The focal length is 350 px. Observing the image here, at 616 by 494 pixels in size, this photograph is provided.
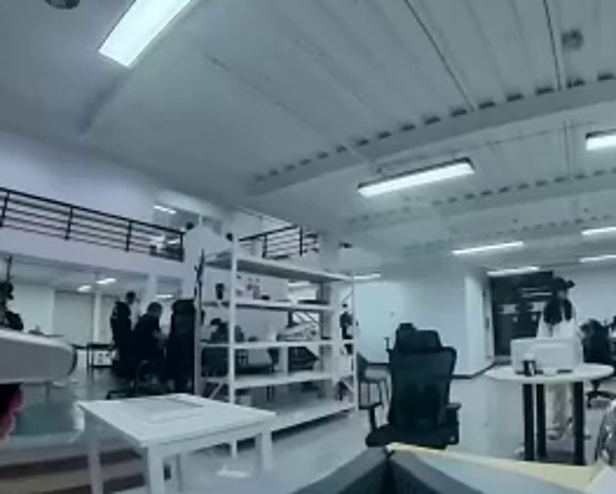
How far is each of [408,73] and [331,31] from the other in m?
0.638

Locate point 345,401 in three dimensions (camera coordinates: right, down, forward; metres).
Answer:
(0.434, 2.012, 4.340)

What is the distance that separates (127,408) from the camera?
1.467 m

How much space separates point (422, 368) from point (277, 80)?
232.4cm

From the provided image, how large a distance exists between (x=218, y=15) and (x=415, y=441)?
2.788m

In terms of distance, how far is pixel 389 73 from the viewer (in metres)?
2.362

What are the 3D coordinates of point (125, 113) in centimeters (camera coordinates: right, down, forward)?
(-159.7, -114.7, 296.9)

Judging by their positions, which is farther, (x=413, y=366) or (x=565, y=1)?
(x=413, y=366)

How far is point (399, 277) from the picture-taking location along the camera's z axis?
18.176 ft

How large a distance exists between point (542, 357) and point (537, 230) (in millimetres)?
3148

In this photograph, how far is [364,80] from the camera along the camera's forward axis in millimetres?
2472

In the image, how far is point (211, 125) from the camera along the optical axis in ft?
10.350

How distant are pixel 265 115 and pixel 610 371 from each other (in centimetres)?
337.6

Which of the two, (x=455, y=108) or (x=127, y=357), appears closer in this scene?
(x=455, y=108)

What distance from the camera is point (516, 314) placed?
4.741 meters

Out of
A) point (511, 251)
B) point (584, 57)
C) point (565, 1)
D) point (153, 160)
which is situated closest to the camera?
point (565, 1)

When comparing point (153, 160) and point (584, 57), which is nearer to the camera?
point (584, 57)

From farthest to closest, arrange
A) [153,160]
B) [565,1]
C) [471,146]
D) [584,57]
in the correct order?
[153,160] > [471,146] > [584,57] > [565,1]

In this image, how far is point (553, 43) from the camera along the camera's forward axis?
177.2cm

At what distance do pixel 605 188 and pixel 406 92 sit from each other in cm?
278.5

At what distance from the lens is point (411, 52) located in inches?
84.02

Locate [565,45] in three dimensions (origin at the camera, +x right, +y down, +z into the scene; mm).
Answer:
(1580, -1376, 1763)

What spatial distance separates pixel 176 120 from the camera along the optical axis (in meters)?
3.082
